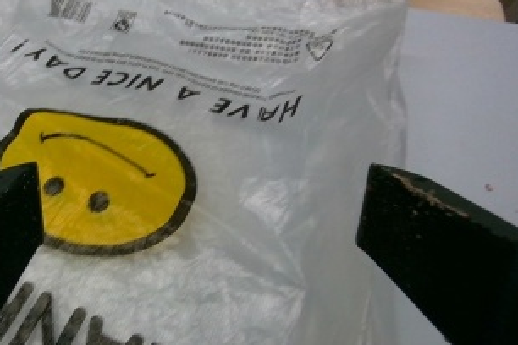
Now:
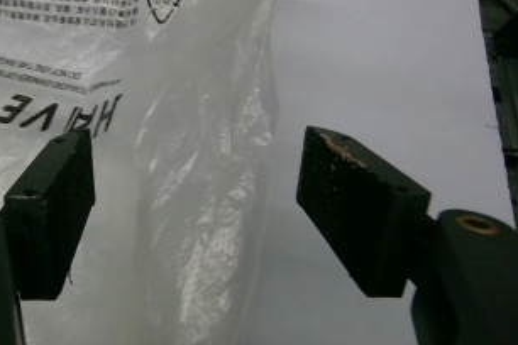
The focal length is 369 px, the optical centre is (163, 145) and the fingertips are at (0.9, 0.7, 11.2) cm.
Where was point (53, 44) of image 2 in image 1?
[239, 71]
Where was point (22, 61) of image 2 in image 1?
[220, 80]
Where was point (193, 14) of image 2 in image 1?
[340, 55]
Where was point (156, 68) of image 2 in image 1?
[313, 84]
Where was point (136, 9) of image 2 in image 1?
[298, 52]
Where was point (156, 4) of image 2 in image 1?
[314, 48]
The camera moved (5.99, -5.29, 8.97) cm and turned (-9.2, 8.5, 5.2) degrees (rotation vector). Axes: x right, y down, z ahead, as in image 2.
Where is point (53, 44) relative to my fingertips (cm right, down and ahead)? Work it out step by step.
Match in image 1: (239, 71)
Lens distortion: small
Without the rotation = (239, 71) rotated by (9.2, -8.5, -5.2) degrees = (176, 4)
Disparity in x = 176 - 53 = 123 px
Pixels from centre = 176 - 163 = 13 px
Depth = (focal length * move right - pixels from centre * move ahead) / disparity = (369 * 5.99 - 13 * 8.97) / 123 = (2210.31 - 116.61) / 123 = 2093.7 / 123 = 17.0 cm
Right of the camera = (x - centre x) * depth / focal length = (53 - 163) * 17.0 / 369 = -5.1 cm
Down from the camera = (y - centre y) * depth / focal length = (44 - 145) * 17.0 / 369 = -4.7 cm
Offset = (right, down, depth) - fingertips = (-5.1, -4.7, 17.0) - (0.9, 0.7, 11.2) = (-6.0, -5.4, 5.8) cm
Between the fingers? no
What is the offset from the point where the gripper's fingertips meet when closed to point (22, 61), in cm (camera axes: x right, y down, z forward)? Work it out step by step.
Match in image 1: (220, 80)
Lens distortion: small
Without the rotation = (220, 80) rotated by (9.2, -8.5, -5.2) degrees = (157, 15)
Disparity in x = 157 - 22 = 135 px
Pixels from centre = 157 - 163 = -6 px
Depth = (focal length * move right - pixels from centre * move ahead) / disparity = (369 * 5.99 - (-6) * 8.97) / 135 = (2210.31 - (-53.82)) / 135 = 2264.13 / 135 = 16.8 cm
Right of the camera = (x - centre x) * depth / focal length = (22 - 163) * 16.8 / 369 = -6.4 cm
Down from the camera = (y - centre y) * depth / focal length = (61 - 145) * 16.8 / 369 = -3.8 cm
Offset = (right, down, depth) - fingertips = (-6.4, -3.8, 16.8) - (0.9, 0.7, 11.2) = (-7.3, -4.5, 5.6) cm
Between the fingers? no
